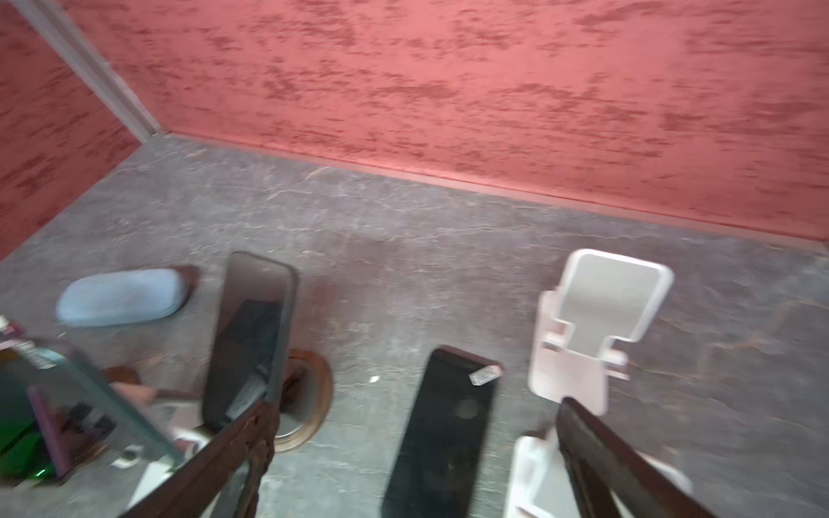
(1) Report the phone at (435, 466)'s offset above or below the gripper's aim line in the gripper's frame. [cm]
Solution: 19.0 centimetres down.
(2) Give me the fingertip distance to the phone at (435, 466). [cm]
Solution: About 21.1 centimetres.
